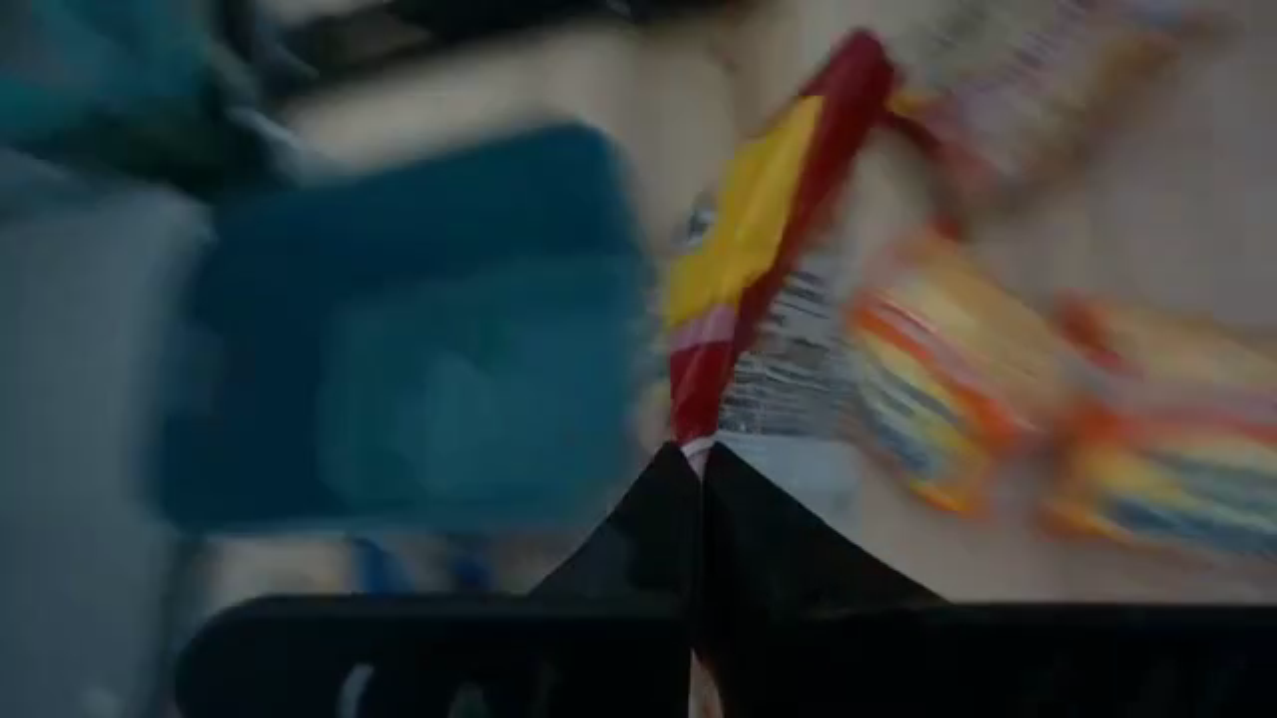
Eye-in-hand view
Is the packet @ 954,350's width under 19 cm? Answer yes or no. yes
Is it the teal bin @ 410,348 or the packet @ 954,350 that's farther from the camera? teal bin
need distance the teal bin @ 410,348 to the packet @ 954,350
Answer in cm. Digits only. 32.5
